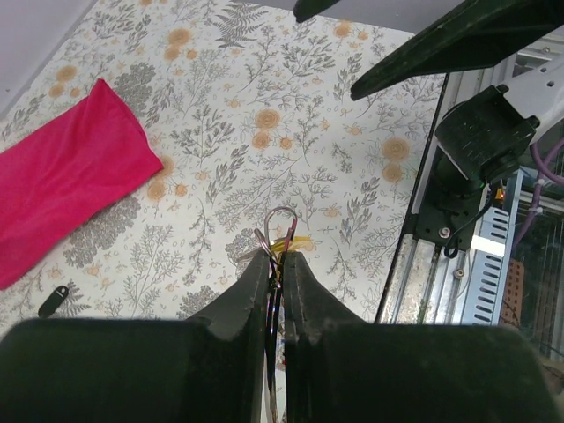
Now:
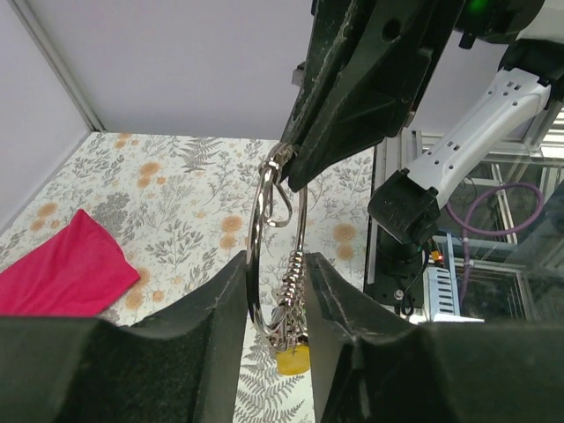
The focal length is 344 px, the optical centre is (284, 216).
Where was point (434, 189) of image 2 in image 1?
[535, 118]
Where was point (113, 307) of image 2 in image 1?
[134, 195]
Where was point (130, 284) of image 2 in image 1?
[153, 173]
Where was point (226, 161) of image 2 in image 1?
[270, 39]
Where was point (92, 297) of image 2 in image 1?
[112, 181]
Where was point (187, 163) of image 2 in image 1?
[223, 35]
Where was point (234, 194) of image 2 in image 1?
[275, 83]
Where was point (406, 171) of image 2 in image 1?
[504, 89]
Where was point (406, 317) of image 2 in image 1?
[446, 260]
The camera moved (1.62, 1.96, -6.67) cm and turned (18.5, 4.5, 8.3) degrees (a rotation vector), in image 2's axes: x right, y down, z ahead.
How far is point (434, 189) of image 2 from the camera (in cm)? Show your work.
In image 1: (535, 118)
Lens distortion: small
With the camera's turn undone = (535, 118) rotated by (-18.5, -4.5, -8.3) degrees = (477, 204)
Shift in x = 477 - 434 = 43 px
Pixels from centre = 477 - 284 = 193 px
Depth = (focal length × move right - pixels from centre × move ahead) / shift = (344 × 1.62 - 193 × (-6.67)) / 43 = (557.28 - (-1287.31)) / 43 = 1844.59 / 43 = 42.9 cm
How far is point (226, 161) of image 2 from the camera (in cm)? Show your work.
In image 1: (270, 39)
Lens distortion: small
With the camera's turn undone = (270, 39) rotated by (-18.5, -4.5, -8.3) degrees = (230, 167)
Shift in y = 167 - 161 = 6 px, too small to triangulate
Depth by eye ≈ 73.9 cm
